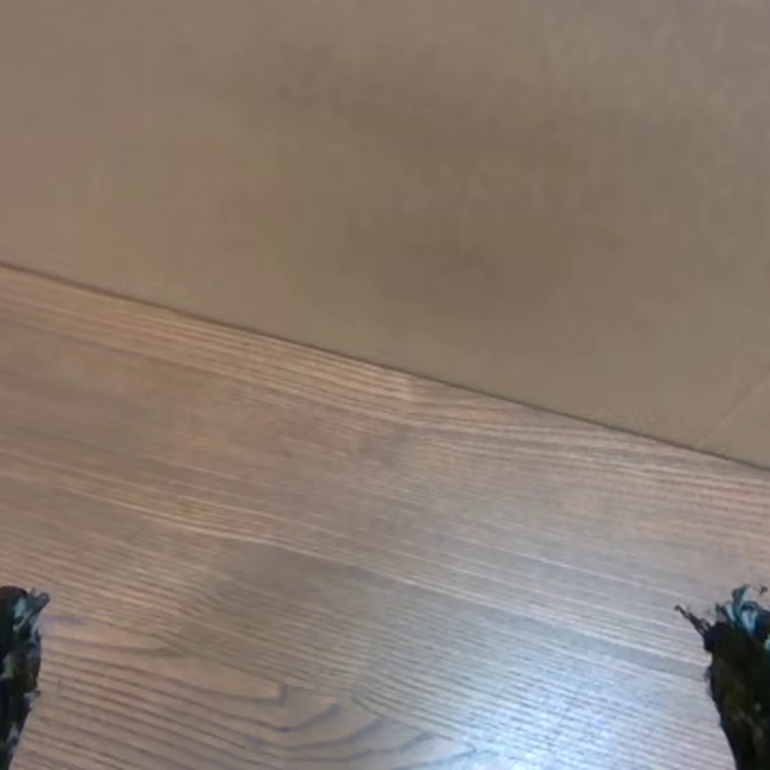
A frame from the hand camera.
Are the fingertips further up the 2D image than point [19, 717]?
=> Yes.
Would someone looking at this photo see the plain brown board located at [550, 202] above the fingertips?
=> Yes.
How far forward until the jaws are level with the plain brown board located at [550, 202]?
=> Roughly 31.7 centimetres.
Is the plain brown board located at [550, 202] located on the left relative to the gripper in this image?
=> No.
